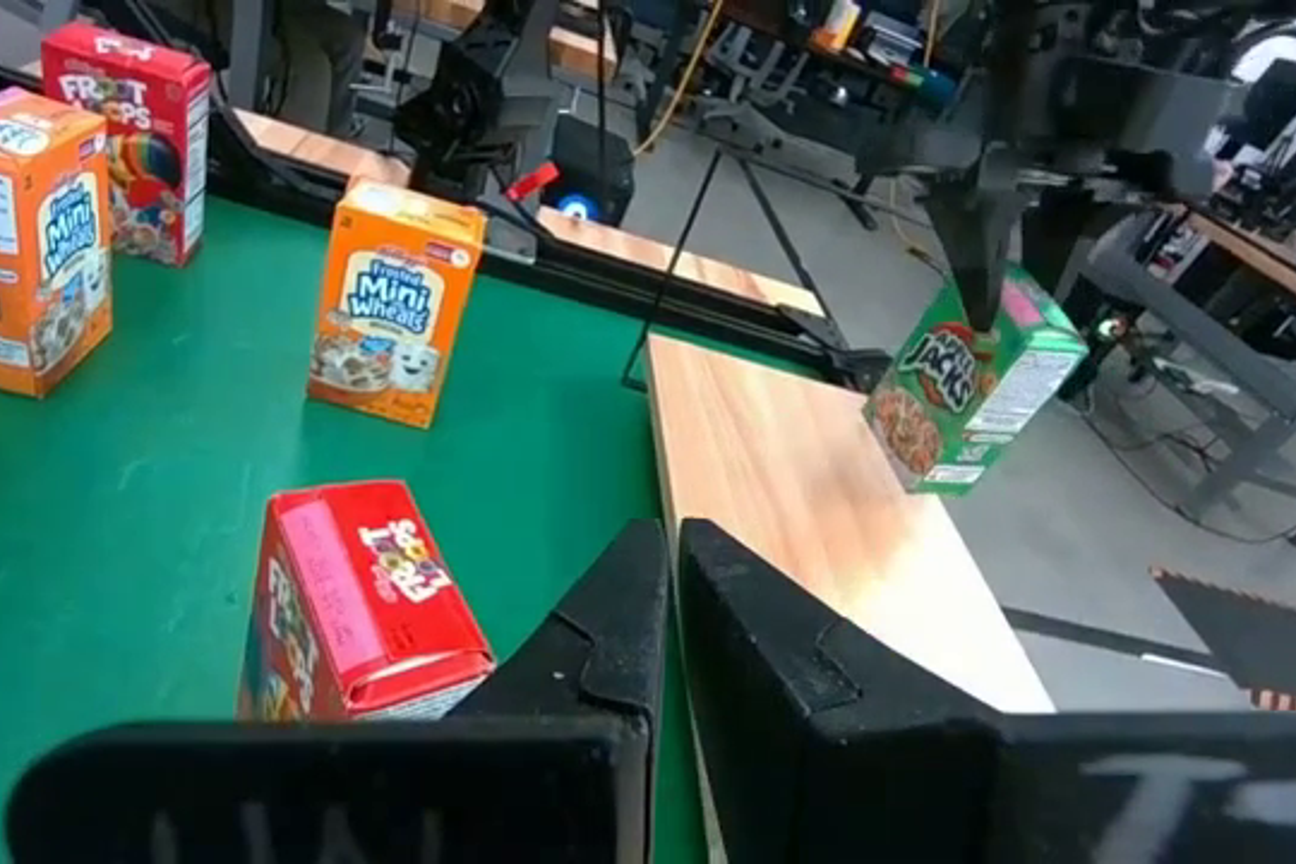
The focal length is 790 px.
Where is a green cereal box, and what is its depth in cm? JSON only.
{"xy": [966, 385], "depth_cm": 42.6}
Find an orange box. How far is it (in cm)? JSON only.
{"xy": [6, 169], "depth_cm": 30.7}
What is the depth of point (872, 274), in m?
3.62
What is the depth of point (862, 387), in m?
0.66
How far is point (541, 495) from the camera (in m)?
0.44
